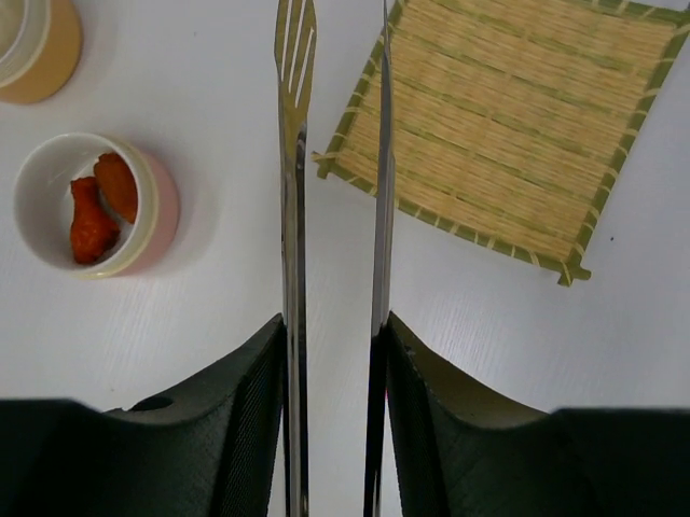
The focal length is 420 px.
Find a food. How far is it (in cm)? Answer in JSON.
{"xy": [94, 232], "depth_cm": 32.8}
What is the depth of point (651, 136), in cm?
32.0
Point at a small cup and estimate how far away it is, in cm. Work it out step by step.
Position in the image: (44, 205)
Endpoints: (73, 274), (118, 140)
Span in the image = √((118 - 73)² + (274 - 140)²) = 141 px
Real span ≈ 10.7 cm
Depth = focal length · real span / span in the image = 420 · 10.7 / 141 = 31.9 cm
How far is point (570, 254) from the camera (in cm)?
30.9
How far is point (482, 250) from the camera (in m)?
0.333
